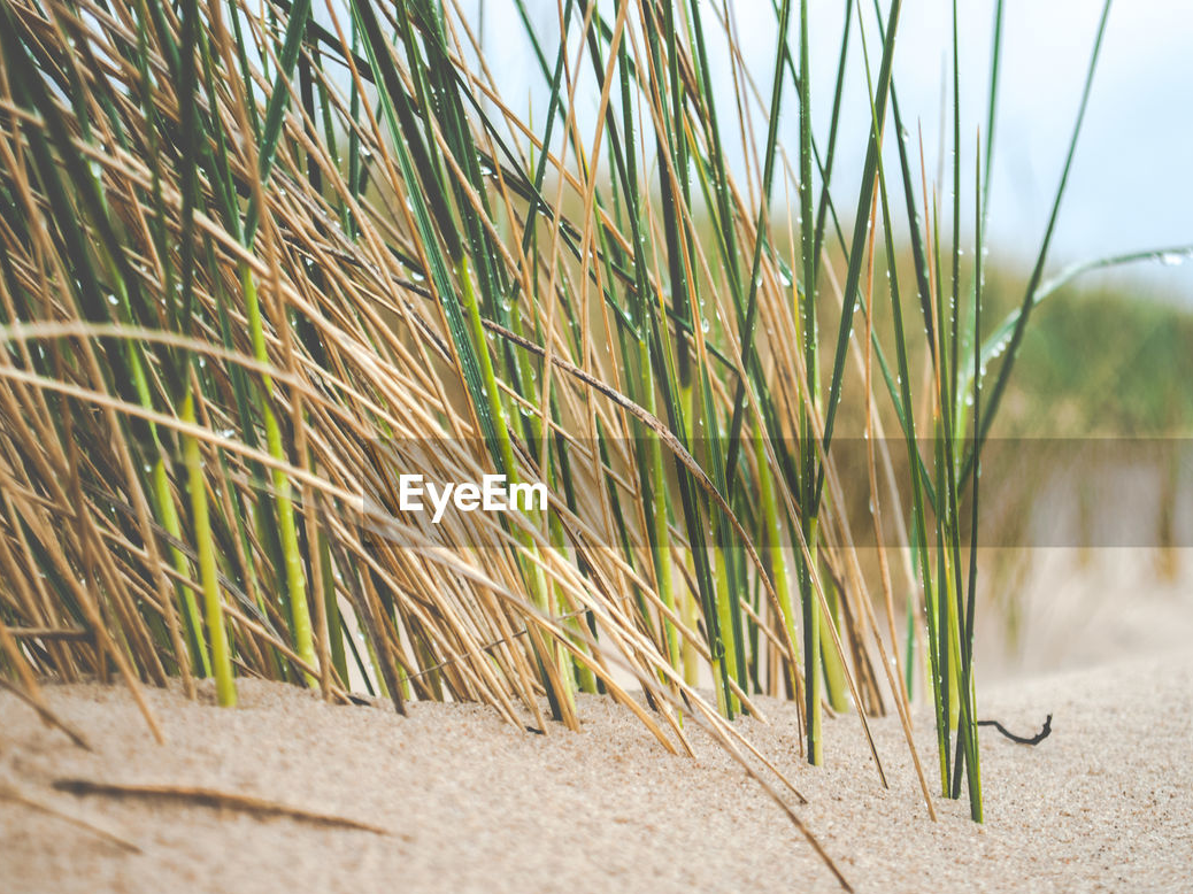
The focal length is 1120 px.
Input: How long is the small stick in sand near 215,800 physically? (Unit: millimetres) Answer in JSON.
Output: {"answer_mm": 110}
